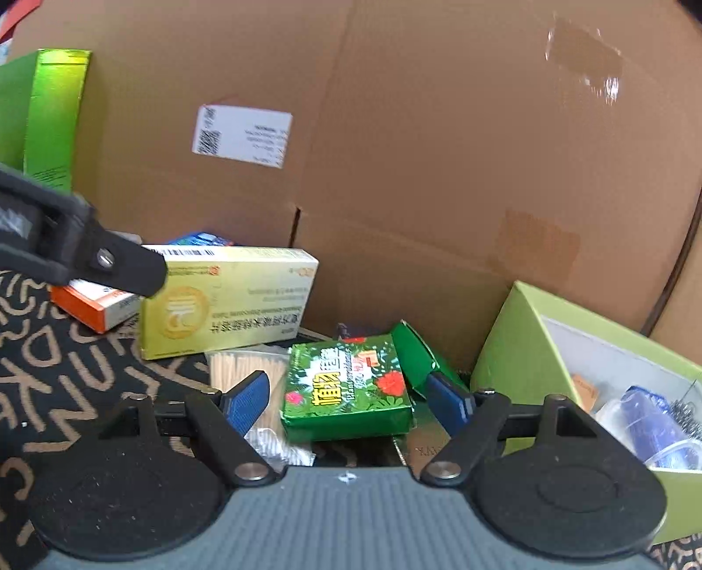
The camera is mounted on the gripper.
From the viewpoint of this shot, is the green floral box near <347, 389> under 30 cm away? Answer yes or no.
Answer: Yes.
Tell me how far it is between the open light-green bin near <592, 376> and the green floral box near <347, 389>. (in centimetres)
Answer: Around 23 cm.
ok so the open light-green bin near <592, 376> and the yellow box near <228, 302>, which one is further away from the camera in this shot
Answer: The open light-green bin.
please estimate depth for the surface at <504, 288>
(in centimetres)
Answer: Around 23 cm.
